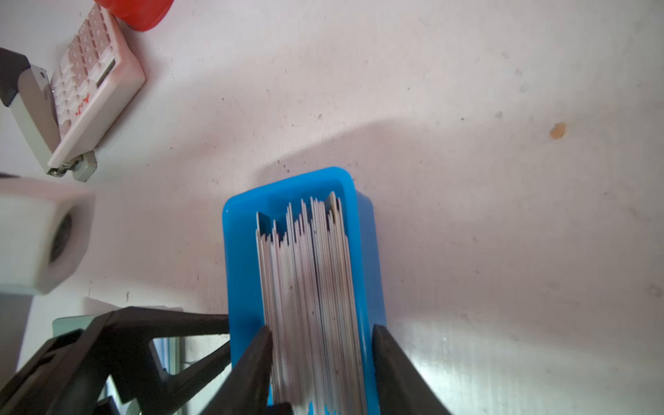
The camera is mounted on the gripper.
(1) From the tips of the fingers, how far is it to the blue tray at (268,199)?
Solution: 0.069 meters.
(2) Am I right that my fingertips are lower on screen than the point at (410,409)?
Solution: No.
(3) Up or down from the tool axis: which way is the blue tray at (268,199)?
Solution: Up.
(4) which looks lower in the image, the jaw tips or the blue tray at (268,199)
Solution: The jaw tips.
